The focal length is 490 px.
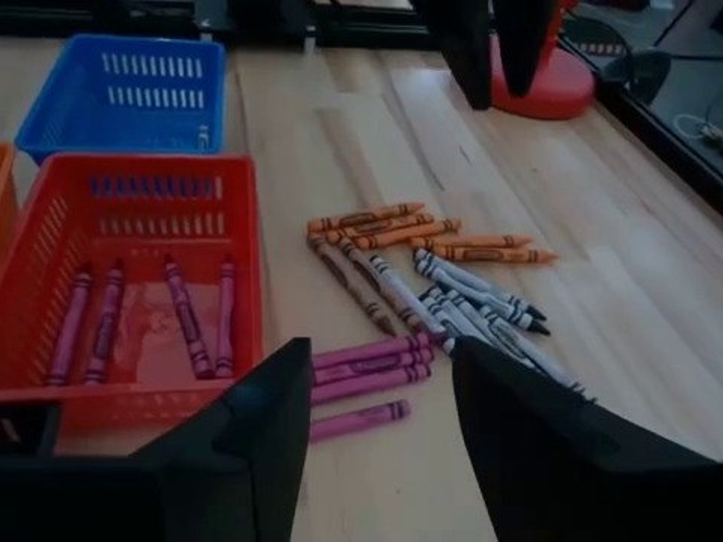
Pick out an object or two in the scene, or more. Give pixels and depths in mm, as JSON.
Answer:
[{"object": "magenta crayons", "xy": [368, 362], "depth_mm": 260}]

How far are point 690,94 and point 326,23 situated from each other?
2.781 meters

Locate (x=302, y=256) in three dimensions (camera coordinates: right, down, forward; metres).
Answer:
(-0.039, -0.009, 0.315)

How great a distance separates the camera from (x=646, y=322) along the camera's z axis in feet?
1.064

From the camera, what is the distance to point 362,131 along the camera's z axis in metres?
0.429

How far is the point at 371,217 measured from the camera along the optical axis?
1.125 ft

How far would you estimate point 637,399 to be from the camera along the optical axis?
0.922 feet

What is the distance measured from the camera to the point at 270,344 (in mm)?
265

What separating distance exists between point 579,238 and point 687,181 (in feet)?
0.533

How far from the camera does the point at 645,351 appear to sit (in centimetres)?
30.6

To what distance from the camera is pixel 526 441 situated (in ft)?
0.244

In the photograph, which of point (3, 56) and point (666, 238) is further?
point (3, 56)

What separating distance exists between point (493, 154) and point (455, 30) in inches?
7.97

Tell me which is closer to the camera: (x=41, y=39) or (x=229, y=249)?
(x=229, y=249)

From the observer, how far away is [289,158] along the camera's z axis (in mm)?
385

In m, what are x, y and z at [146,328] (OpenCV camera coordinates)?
(-0.115, 0.031, 0.256)

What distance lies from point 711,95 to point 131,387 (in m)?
3.244
